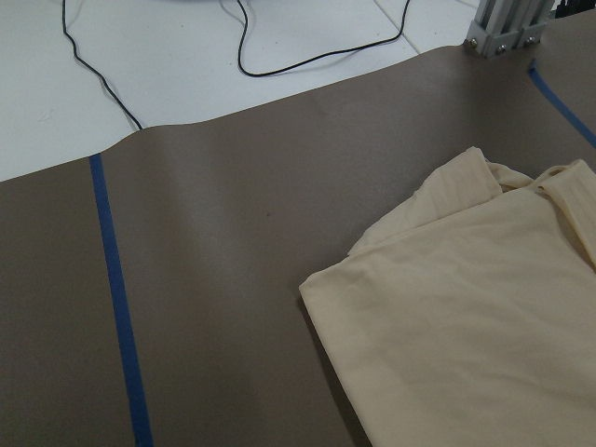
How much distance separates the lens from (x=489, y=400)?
0.844 ft

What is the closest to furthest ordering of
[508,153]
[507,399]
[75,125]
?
[507,399]
[508,153]
[75,125]

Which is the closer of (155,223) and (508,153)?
(155,223)

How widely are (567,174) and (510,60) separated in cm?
14.7

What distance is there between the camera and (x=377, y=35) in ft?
2.02

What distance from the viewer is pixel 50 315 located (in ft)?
0.98

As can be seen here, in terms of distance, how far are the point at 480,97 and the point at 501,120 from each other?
32 millimetres

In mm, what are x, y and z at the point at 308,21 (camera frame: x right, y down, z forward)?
(15, -300, 636)

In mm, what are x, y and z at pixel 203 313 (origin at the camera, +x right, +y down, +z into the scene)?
(-65, 59, 294)

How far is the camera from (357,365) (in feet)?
0.89

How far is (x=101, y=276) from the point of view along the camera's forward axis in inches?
12.30

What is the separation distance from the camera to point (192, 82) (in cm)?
57.5

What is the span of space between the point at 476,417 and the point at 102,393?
0.743ft

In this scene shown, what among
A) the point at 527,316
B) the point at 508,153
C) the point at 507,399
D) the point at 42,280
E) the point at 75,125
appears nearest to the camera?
the point at 507,399

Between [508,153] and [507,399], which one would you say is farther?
[508,153]

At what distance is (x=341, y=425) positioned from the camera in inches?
10.04

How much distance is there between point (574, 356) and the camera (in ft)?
0.88

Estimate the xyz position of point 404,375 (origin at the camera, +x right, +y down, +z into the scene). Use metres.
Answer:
(0.066, 0.092, 0.268)

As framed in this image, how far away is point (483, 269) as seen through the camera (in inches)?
11.95

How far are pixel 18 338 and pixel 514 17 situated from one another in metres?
0.47

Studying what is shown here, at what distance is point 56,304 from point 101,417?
0.09 metres

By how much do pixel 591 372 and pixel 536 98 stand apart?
0.24 m
